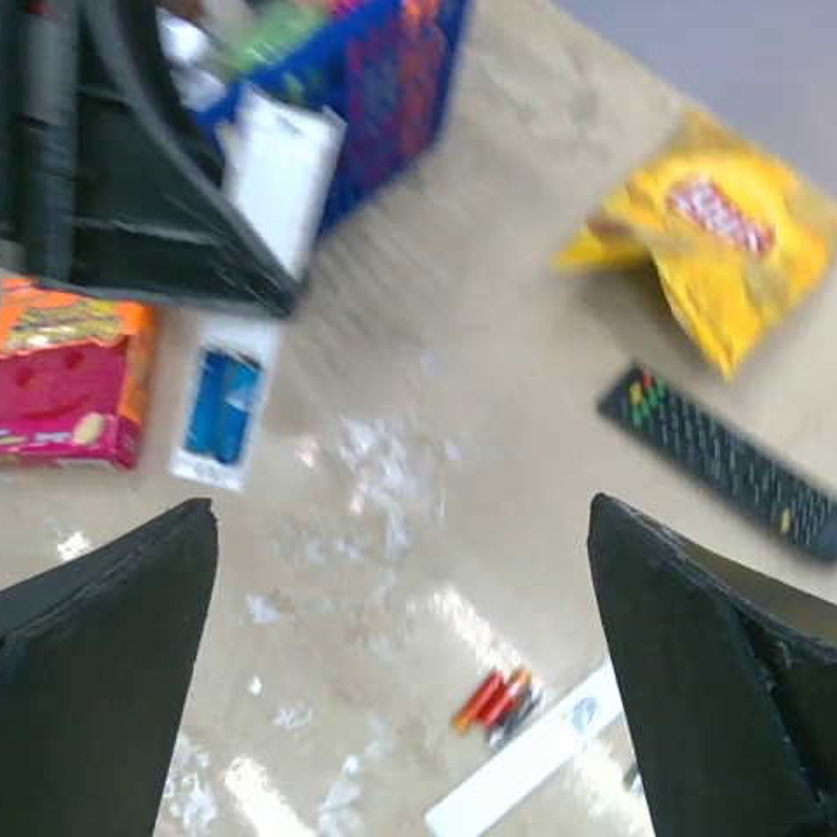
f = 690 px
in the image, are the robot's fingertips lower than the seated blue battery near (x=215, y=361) yes
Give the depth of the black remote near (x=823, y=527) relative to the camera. 0.442 m
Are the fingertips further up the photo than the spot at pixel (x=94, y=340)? no
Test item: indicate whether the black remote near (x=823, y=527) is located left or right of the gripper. right
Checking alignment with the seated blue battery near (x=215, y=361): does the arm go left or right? left
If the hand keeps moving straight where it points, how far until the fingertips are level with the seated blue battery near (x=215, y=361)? 0.103 m
